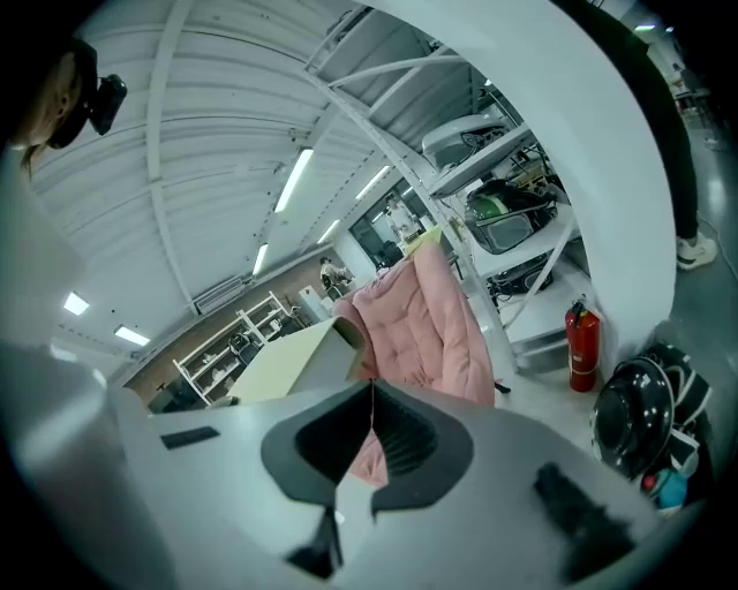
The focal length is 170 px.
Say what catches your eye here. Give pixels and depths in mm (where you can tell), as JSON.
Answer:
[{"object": "book", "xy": [294, 356]}, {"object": "chair", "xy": [428, 322], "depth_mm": 684}]

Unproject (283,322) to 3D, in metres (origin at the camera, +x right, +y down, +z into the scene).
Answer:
(-2.476, 0.813, 4.552)

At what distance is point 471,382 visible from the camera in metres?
0.344

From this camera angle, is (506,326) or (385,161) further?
(385,161)

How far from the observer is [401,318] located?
0.788 metres

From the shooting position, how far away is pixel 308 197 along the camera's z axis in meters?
3.632

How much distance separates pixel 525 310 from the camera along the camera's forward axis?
2.784 ft

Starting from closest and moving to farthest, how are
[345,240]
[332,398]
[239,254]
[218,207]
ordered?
[332,398], [218,207], [239,254], [345,240]

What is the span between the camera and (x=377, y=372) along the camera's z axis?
2.609ft

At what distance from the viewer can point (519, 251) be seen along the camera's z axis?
1.998 ft

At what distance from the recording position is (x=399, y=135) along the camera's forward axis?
853 mm

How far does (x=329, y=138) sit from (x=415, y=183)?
2.881m

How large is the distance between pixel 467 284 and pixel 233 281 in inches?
210.03

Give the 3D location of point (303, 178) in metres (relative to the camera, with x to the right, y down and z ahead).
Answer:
(-1.299, -2.224, 2.877)

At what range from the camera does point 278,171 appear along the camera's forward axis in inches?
72.62

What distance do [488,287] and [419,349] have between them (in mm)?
960

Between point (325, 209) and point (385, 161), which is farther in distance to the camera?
point (325, 209)

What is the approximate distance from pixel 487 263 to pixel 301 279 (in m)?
5.726
